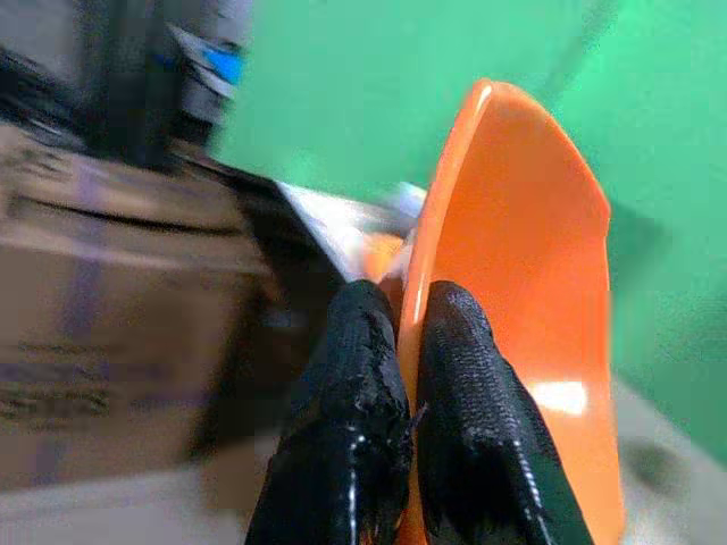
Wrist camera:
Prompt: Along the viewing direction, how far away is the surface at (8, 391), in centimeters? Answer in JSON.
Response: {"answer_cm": 62.9}

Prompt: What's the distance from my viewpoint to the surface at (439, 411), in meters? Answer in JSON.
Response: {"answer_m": 0.064}

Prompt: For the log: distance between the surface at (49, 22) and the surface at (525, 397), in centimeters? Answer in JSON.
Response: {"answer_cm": 127.6}

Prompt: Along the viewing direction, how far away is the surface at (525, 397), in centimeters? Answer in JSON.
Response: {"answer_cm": 6.4}

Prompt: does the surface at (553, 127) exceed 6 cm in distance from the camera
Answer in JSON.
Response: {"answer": true}

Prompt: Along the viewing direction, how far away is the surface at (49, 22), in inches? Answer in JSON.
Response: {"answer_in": 38.6}

